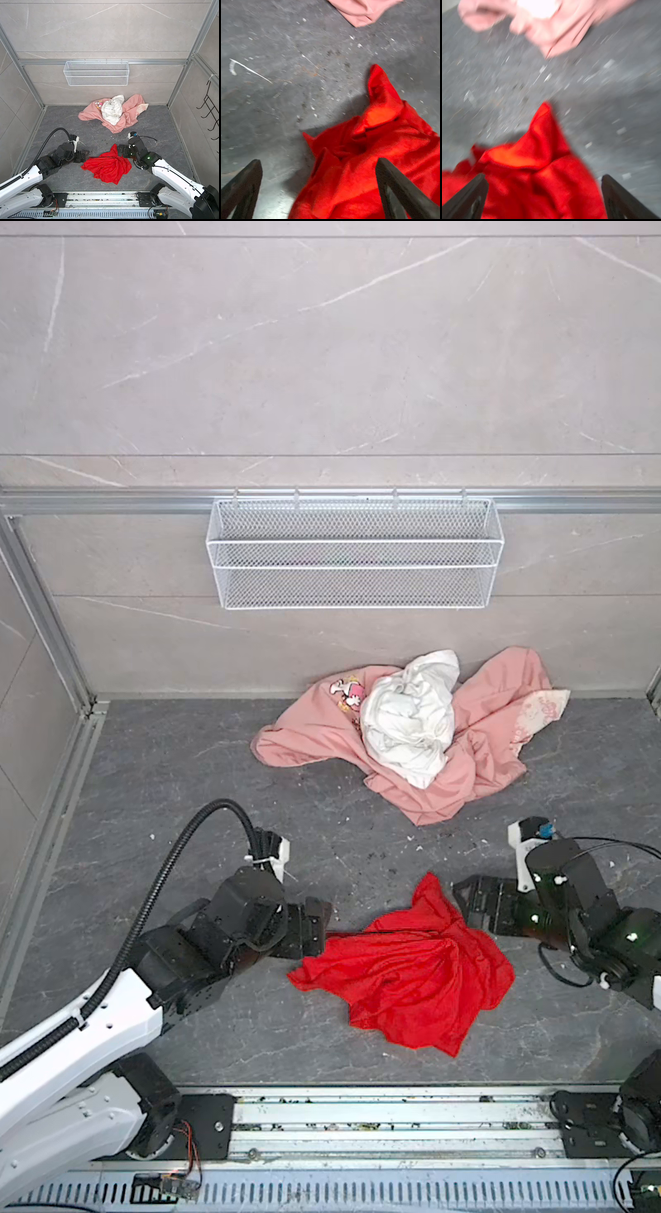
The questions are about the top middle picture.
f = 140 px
Is the cloth at (399, 144) less than 330 millimeters from the gripper's fingertips?
Yes
